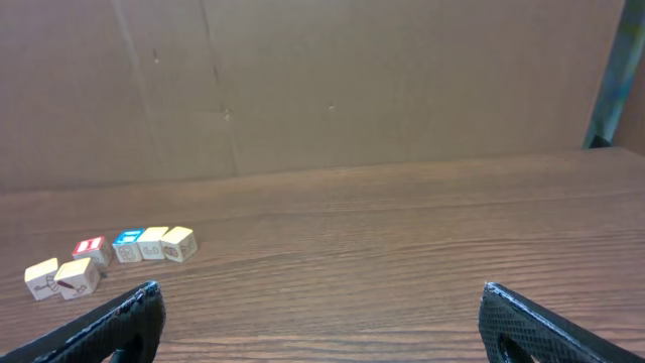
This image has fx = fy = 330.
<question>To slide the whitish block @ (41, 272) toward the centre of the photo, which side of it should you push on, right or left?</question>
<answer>Left</answer>
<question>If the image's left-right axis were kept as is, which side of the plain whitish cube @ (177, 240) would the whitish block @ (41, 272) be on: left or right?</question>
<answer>Left</answer>
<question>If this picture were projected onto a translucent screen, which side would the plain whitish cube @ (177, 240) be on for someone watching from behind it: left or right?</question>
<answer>Right</answer>
